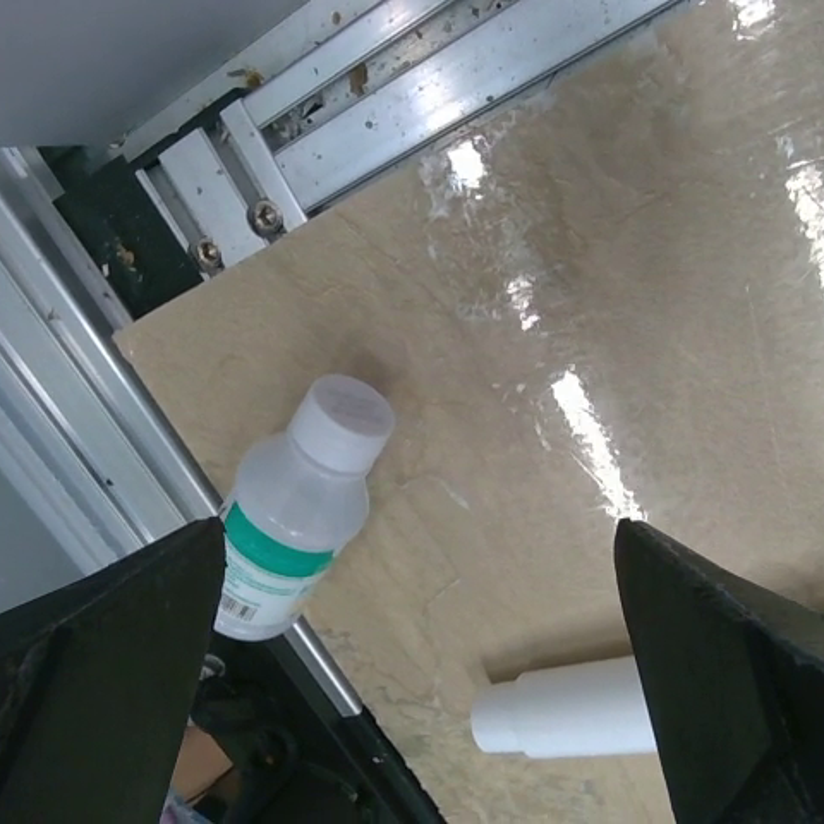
gripper opening for the small green-labelled bottle @ column 301, row 505: 42mm
the white tube @ column 581, row 714 / the small green-labelled bottle @ column 301, row 505 distance: 123mm
